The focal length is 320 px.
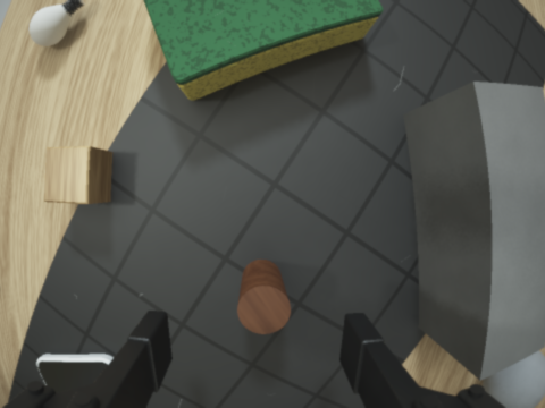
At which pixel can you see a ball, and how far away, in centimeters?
(520,382), 14.4 centimeters

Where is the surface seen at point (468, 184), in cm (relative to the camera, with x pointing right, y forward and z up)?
(8.7, 12.2, 0.9)

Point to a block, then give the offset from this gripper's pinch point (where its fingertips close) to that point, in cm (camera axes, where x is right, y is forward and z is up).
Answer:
(485, 222), offset (9.7, -0.5, 4.7)

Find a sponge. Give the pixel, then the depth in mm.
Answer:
[250,35], 134 mm

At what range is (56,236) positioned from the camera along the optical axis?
6.64 inches

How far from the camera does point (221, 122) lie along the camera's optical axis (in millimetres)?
170

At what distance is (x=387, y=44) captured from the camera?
0.172m

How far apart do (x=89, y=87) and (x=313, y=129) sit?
0.141m

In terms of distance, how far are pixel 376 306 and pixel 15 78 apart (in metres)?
0.291

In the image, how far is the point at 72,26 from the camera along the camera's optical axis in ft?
0.530

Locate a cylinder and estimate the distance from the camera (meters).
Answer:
[262,298], 0.126 meters

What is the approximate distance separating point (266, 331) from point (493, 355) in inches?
4.33

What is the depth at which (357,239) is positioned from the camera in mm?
177

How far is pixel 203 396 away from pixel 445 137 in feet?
0.683

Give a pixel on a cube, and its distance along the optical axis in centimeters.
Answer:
(77,175), 13.8 centimeters

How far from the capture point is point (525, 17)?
0.580 ft

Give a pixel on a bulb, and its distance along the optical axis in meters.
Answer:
[52,23], 0.140 meters

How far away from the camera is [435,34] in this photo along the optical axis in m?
0.174

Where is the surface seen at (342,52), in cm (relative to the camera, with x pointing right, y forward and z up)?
(4.2, 17.1, 9.0)

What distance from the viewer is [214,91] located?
6.53 inches
